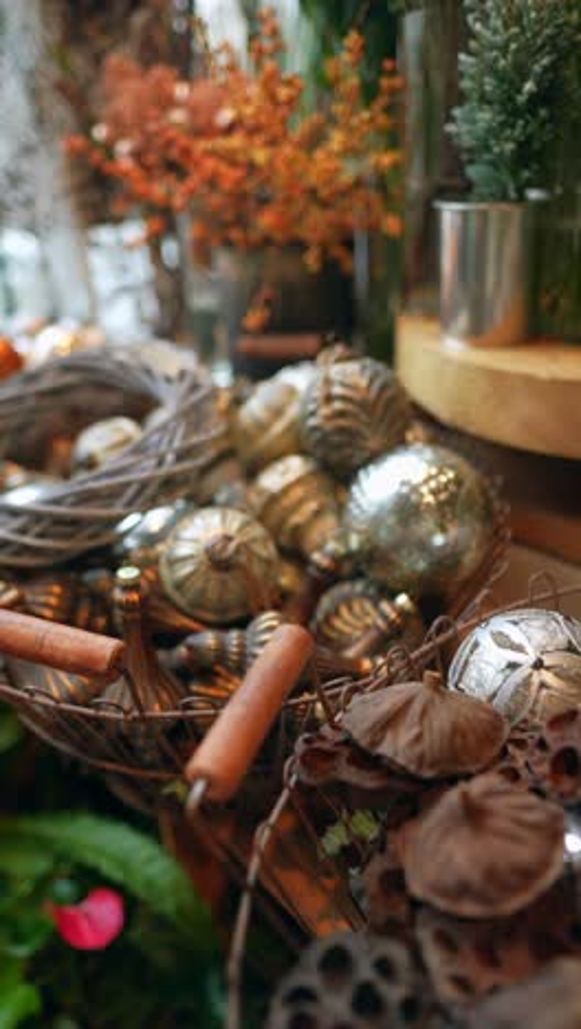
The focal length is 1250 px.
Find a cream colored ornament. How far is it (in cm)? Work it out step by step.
Position in the image: (353, 412)
Opposite edges: (340, 476), (366, 357)
Apparent size = sqrt((366 - 340)**2 + (476 - 357)**2) = 122 px
Real size ~ 9.3 cm
Distance = focal length * real size / apparent size = 1250 * 9.3 / 122 = 95.3 cm
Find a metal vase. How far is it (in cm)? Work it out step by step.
Position in the image: (485, 273)
Opposite edges: (483, 203), (487, 346)
Apparent size = sqrt((487 - 483)**2 + (346 - 203)**2) = 143 px
Real size ~ 11.2 cm
Distance = focal length * real size / apparent size = 1250 * 11.2 / 143 = 97.9 cm
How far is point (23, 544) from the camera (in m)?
0.907
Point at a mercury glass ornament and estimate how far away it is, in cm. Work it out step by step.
Position in the image: (421, 519)
Opposite edges: (395, 451), (450, 592)
Apparent size = sqrt((450 - 395)**2 + (592 - 451)**2) = 151 px
Real size ~ 10.5 cm
Distance = focal length * real size / apparent size = 1250 * 10.5 / 151 = 86.9 cm
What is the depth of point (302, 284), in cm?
125.2
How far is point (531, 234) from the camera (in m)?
0.955
